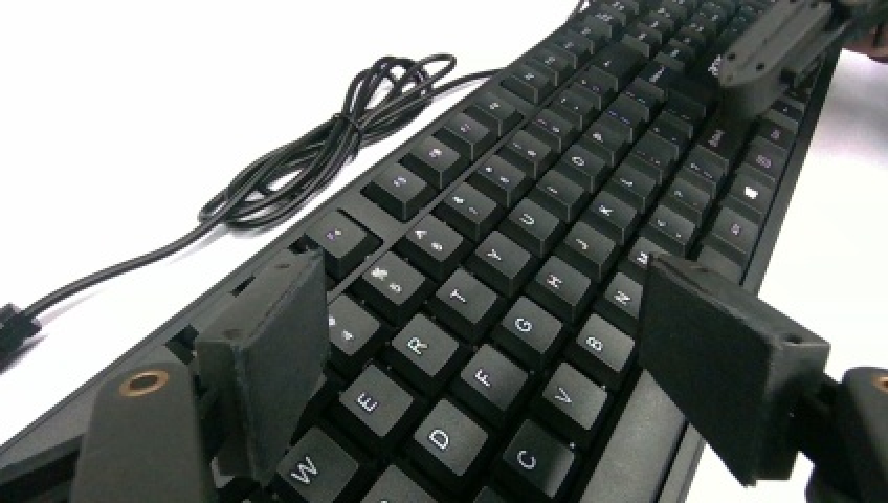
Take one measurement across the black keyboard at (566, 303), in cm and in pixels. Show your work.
Physical size: about 13.8 cm
Edge pixels: (431, 124), (692, 470)
Size in the image = sqrt((692 - 431)^2 + (470 - 124)^2) = 433 px
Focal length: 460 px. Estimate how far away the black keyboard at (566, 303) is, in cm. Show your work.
Distance from the camera = focal length * physical size / size in the image = 460 * 13.8 / 433 = 14.7 cm
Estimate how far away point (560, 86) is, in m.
0.203
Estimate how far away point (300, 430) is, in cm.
10.6
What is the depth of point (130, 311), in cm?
13.5
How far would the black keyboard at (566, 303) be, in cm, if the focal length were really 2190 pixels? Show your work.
Distance from the camera = focal length * physical size / size in the image = 2190 * 13.8 / 433 = 69.8 cm
